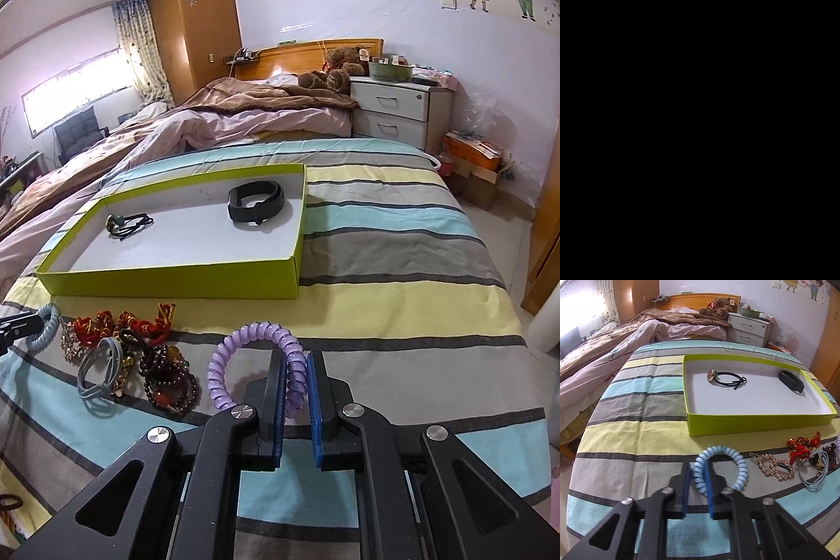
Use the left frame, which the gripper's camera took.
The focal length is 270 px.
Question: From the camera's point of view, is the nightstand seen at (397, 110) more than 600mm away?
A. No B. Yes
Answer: B

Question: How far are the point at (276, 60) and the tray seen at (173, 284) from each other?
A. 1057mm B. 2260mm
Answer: B

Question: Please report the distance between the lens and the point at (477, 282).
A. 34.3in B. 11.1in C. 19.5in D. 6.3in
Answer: D

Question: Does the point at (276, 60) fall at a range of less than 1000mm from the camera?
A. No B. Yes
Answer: A

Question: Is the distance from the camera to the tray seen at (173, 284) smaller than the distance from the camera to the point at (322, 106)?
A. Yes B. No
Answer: A

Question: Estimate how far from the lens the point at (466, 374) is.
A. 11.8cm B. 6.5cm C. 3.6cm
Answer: A

